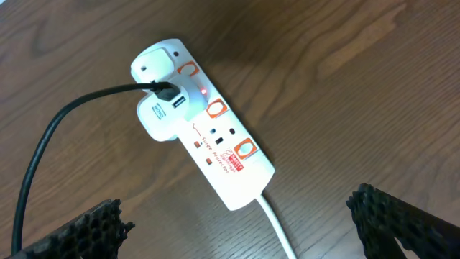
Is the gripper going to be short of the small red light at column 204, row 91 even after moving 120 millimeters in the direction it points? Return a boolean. true
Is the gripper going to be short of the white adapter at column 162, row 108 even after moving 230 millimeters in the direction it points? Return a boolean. false
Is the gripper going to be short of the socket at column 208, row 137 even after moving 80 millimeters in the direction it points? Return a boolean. true
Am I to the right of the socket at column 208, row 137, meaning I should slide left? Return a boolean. true
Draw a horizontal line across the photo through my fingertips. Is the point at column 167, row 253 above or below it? below
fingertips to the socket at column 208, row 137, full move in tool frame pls 22 millimeters to the left; 44 millimeters down; 157 millimeters forward
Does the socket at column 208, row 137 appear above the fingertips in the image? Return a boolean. true
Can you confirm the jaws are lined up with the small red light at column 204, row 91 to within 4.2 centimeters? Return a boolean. true
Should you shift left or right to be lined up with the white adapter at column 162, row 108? left
